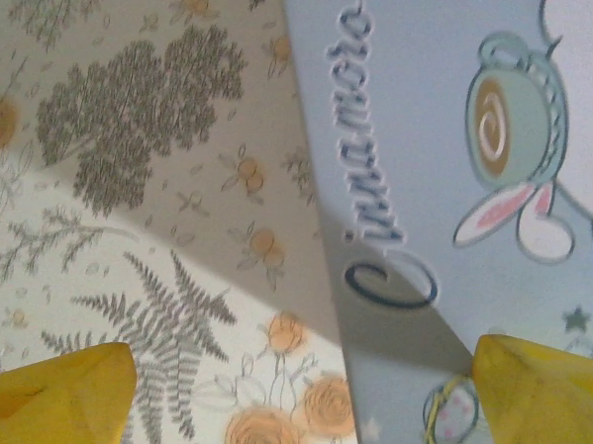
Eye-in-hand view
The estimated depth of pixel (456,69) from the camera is 10 centimeters.
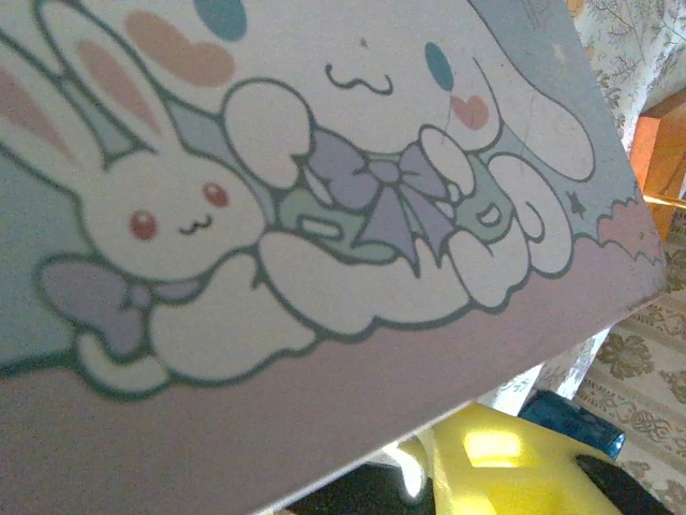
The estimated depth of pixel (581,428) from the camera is 43 centimeters.
